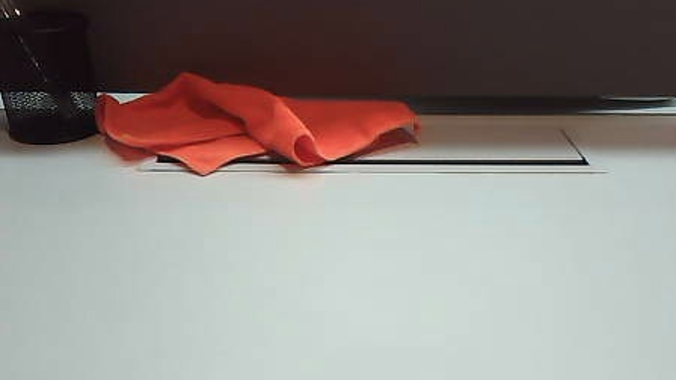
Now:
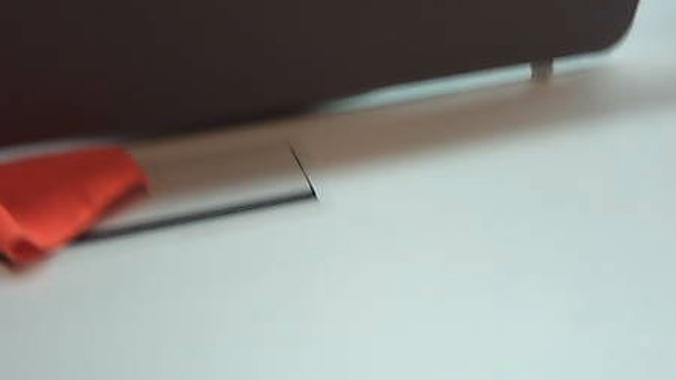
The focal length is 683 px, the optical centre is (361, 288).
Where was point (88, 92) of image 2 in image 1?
[383, 47]
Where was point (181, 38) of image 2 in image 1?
[481, 2]
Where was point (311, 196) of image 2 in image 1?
[583, 166]
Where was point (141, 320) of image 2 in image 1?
[399, 217]
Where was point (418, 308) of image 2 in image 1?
out of view
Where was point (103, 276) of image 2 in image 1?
[367, 186]
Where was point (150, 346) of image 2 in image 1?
[406, 235]
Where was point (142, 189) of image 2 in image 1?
[412, 139]
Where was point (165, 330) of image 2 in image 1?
[422, 228]
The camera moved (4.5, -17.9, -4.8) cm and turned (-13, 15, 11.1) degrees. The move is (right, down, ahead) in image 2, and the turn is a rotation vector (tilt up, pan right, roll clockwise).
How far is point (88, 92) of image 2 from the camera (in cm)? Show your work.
In image 1: (383, 47)
Lens distortion: small
Corrected for the turn = (383, 47) rotated by (13, -15, -11.1) degrees = (121, -140)
Shift in y = -140 − 92 = -232 px
Pixels from centre = -140 − 288 = -428 px
Depth = (focal length × move down − pixels from centre × move ahead) ÷ shift = (683 × (-17.9) − (-428) × (-4.8)) ÷ (-232) = (-12225.7 − 2054.4) ÷ (-232) = -14280.1 ÷ (-232) = 61.6 cm
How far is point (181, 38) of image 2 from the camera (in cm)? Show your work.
In image 1: (481, 2)
Lens distortion: small
Corrected for the turn = (481, 2) rotated by (13, -15, -11.1) degrees = (224, -205)
Shift in y = -205 − 38 = -243 px
Pixels from centre = -205 − 288 = -493 px
Depth = (focal length × move down − pixels from centre × move ahead) ÷ shift = (683 × (-17.9) − (-493) × (-4.8)) ÷ (-243) = (-12225.7 − 2366.4) ÷ (-243) = -14592.1 ÷ (-243) = 60.0 cm
